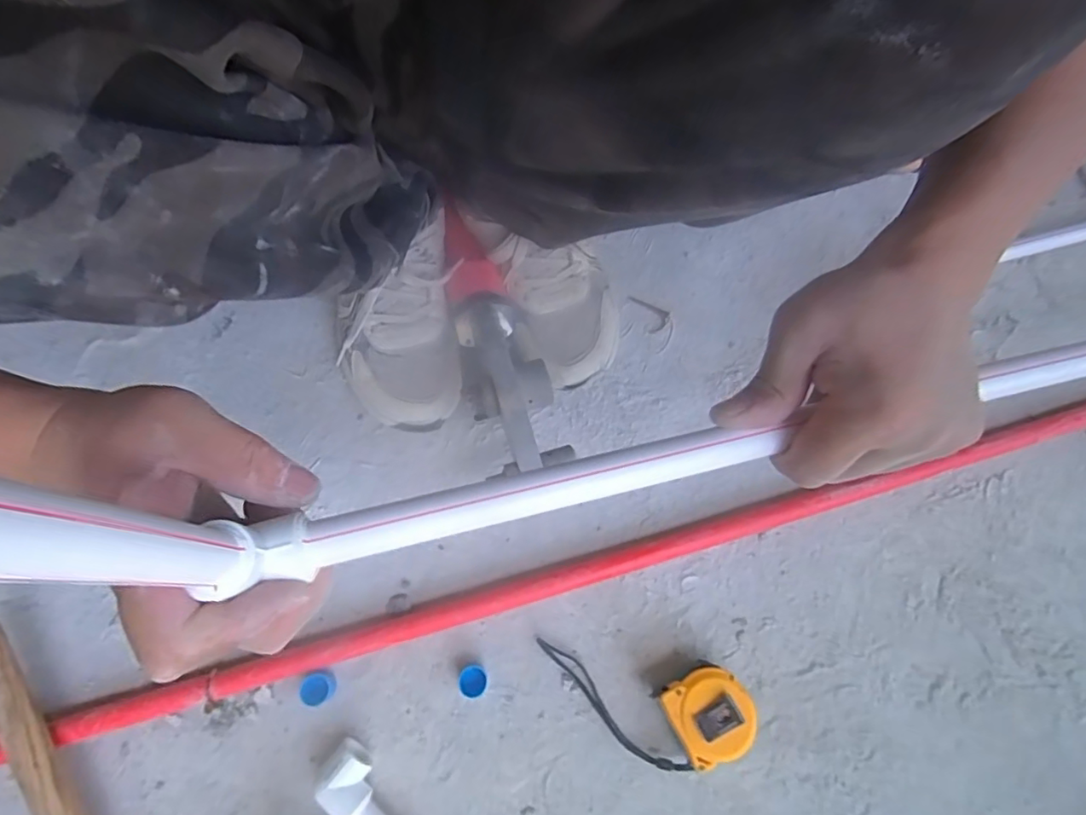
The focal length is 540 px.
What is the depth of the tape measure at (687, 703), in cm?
42.5
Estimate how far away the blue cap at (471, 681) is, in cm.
43.7
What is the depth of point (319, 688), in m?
0.42
